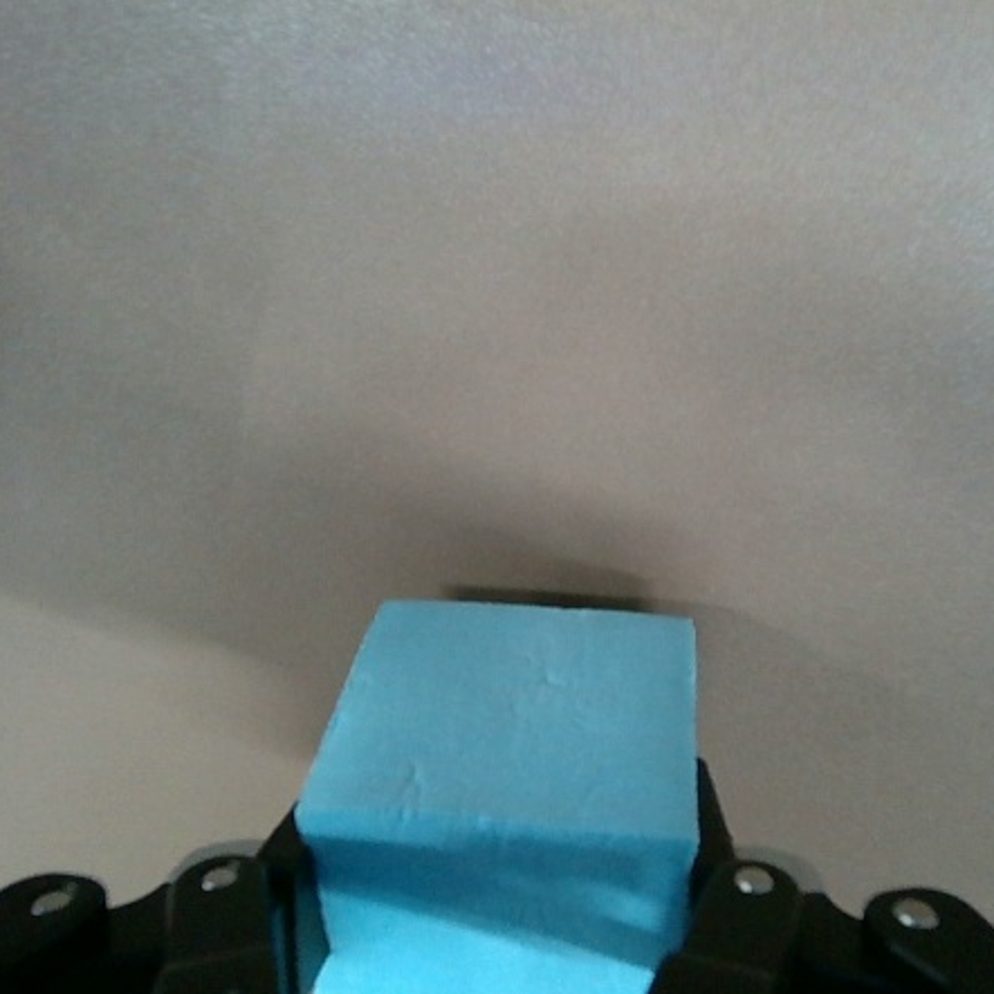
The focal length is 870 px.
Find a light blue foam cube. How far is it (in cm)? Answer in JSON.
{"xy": [497, 813], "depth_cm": 12.5}
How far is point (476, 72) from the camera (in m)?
0.149
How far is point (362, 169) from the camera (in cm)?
15.8
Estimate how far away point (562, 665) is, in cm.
15.8
